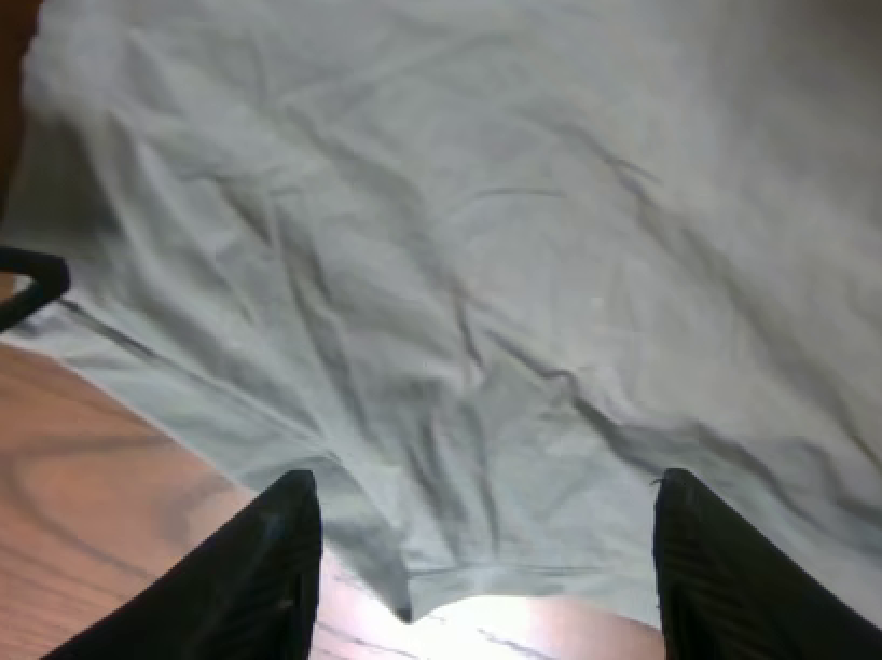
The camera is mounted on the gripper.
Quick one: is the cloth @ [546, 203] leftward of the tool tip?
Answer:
no
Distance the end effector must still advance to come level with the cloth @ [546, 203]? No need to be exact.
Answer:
22 centimetres
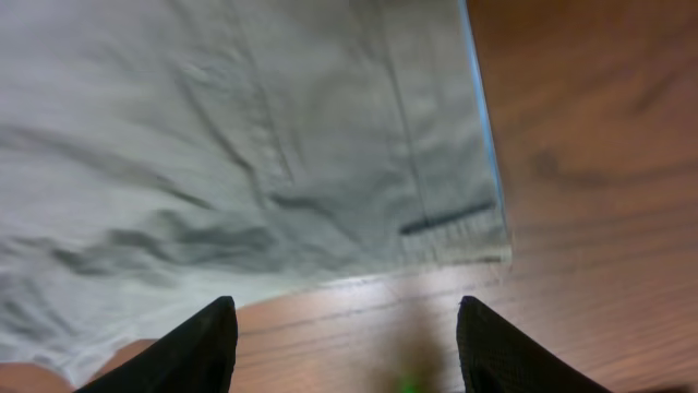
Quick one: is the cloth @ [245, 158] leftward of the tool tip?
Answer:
yes
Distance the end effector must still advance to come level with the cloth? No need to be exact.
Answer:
12 centimetres
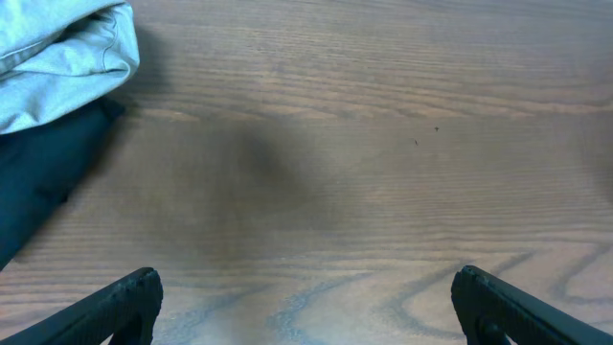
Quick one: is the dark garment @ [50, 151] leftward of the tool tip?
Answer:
yes
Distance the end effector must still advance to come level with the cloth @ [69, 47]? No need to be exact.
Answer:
18 centimetres
